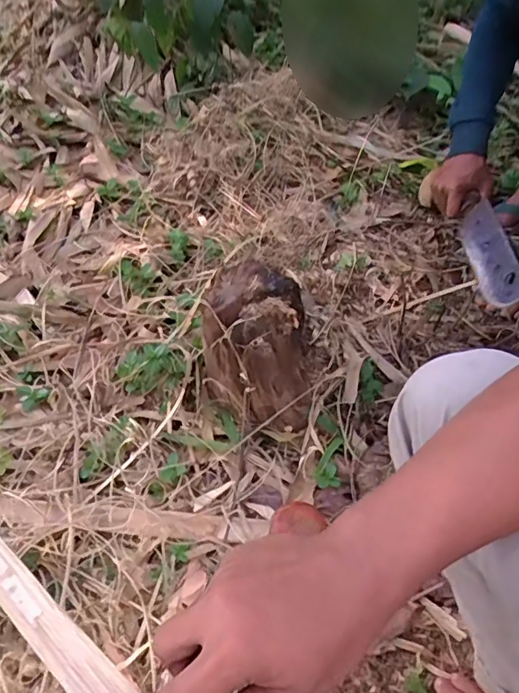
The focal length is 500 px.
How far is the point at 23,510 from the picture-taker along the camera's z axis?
716 millimetres

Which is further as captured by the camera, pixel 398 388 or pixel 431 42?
pixel 431 42

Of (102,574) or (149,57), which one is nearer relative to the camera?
(102,574)

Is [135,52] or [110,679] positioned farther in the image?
[135,52]

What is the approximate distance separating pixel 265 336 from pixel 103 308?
0.468 meters

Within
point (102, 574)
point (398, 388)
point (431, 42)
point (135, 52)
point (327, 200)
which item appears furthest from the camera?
point (431, 42)

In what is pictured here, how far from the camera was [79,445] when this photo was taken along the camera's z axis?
80.5 centimetres

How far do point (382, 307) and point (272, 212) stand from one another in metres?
0.352

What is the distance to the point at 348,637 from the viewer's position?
0.845ft

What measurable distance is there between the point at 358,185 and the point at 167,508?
773mm

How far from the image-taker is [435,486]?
0.930 feet

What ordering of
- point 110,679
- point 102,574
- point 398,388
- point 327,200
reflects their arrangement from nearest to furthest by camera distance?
point 110,679 → point 102,574 → point 398,388 → point 327,200

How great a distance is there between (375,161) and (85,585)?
3.304 ft

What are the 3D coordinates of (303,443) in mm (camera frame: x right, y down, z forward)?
(63, 141, 729)

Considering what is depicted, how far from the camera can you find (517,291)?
698mm

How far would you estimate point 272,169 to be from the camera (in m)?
1.150

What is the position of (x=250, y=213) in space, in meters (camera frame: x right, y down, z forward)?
(-0.019, -0.287, 1.088)

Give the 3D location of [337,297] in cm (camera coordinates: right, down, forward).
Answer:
(13.8, -8.7, 89.4)

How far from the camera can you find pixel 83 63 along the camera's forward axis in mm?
1485

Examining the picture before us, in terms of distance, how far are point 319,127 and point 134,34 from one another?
1.470 feet

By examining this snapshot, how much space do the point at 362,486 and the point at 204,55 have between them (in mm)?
1218

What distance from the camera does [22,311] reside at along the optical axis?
97.8 cm

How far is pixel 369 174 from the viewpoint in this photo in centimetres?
112.7
